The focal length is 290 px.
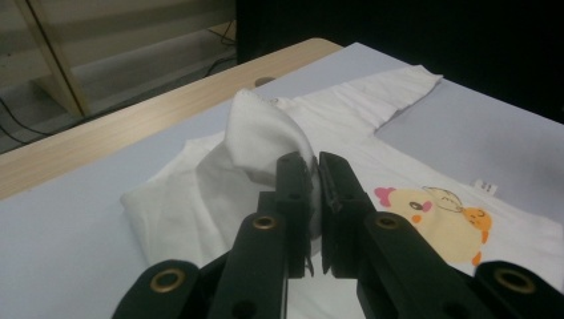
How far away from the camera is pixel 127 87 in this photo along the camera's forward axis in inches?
61.73

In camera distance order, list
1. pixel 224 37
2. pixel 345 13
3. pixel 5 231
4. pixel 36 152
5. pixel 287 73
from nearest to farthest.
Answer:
pixel 5 231
pixel 36 152
pixel 287 73
pixel 345 13
pixel 224 37

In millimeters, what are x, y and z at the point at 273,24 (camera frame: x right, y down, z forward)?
(-39, -566, 1205)

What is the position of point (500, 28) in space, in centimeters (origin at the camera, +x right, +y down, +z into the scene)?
(46.3, -27.9, 60.8)

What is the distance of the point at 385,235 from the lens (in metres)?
0.067

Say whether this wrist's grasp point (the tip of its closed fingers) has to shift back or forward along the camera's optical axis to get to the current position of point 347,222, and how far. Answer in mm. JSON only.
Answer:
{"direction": "back", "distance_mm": 35}

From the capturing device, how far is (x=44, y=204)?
0.268 metres

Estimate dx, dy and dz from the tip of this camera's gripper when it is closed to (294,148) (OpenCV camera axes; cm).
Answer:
(-0.4, -1.2, 1.0)

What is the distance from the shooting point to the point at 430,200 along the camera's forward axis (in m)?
0.314

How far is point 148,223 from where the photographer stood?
0.860 feet

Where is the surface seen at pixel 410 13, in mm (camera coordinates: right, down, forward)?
(331, -378, 742)

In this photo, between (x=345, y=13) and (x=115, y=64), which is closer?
(x=345, y=13)

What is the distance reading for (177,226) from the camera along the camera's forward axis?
0.257 metres

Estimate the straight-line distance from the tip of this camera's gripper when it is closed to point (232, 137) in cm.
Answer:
5.2

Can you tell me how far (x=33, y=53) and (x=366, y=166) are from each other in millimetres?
1337

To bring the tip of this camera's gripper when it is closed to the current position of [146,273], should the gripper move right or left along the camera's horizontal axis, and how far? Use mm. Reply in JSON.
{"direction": "left", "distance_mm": 37}

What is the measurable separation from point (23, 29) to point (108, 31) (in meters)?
0.290

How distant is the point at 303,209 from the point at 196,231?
20.0 cm

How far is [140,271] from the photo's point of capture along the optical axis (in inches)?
9.15

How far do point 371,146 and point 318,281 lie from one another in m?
0.194

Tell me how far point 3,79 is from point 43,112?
0.324 m

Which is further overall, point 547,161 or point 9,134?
point 9,134

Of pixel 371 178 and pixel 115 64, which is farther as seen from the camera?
pixel 115 64

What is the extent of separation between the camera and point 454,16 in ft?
2.186

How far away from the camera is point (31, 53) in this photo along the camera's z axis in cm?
107.3

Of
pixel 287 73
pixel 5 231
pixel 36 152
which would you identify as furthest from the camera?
pixel 287 73

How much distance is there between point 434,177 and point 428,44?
21.16 inches
